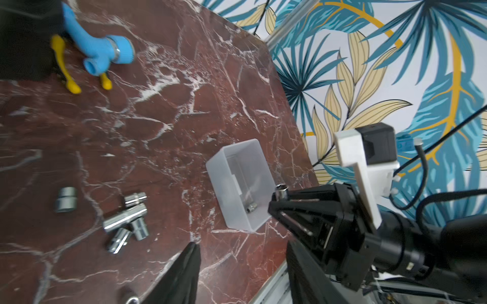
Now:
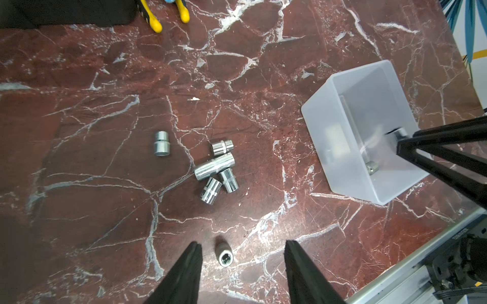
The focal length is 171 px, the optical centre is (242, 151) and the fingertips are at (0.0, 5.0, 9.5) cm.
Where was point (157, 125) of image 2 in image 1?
[61, 180]
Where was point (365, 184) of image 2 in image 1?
[244, 219]
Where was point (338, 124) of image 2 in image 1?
[229, 177]
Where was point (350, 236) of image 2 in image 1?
[241, 260]
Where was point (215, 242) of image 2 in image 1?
[120, 294]
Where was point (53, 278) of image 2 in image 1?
out of view
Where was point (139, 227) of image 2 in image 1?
[18, 298]
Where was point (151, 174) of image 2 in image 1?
[46, 233]
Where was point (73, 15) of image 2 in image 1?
out of view
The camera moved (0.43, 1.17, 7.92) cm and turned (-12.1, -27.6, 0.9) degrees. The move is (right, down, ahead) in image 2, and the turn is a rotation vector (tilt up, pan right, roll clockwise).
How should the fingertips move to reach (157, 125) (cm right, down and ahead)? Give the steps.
In image 1: (61, 180)
Lens distortion: small
With the camera's turn undone = (61, 180) rotated by (12.1, 27.6, -0.9) degrees = (184, 142)
Shift in x = 184 - 157 = 27 px
Pixels from centre = 184 - 242 = -58 px
Depth = (focal length * move right - pixels from centre * move ahead) / shift = (171 * 0.43 - (-58) * 7.92) / 27 = (73.53 - (-459.36)) / 27 = 532.89 / 27 = 19.7 cm
Right of the camera = (x - centre x) * depth / focal length = (157 - 242) * 19.7 / 171 = -9.8 cm
Down from the camera = (y - centre y) * depth / focal length = (125 - 151) * 19.7 / 171 = -3.0 cm
Offset = (right, down, depth) - fingertips = (-9.8, -3.0, 19.7) - (0.0, 5.0, 9.5) = (-9.8, -8.0, 10.2) cm
Would the fingertips close on that exact spot? no
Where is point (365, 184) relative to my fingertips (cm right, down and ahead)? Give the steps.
In image 1: (244, 219)
Lens distortion: small
With the camera's turn undone = (244, 219) rotated by (12.1, 27.6, -0.9) degrees = (332, 185)
Shift in x = 332 - 365 = -33 px
Pixels from centre = 332 - 242 = 90 px
Depth = (focal length * move right - pixels from centre * move ahead) / shift = (171 * 0.43 - 90 * 7.92) / (-33) = (73.53 - 712.8) / (-33) = -639.27 / (-33) = 19.4 cm
Right of the camera ~ 14.0 cm
Down from the camera ~ 3.5 cm
Offset = (right, down, depth) - fingertips = (14.0, 3.5, 19.4) - (0.0, 5.0, 9.5) = (14.0, -1.5, 9.9) cm
Would the fingertips close on that exact spot? no
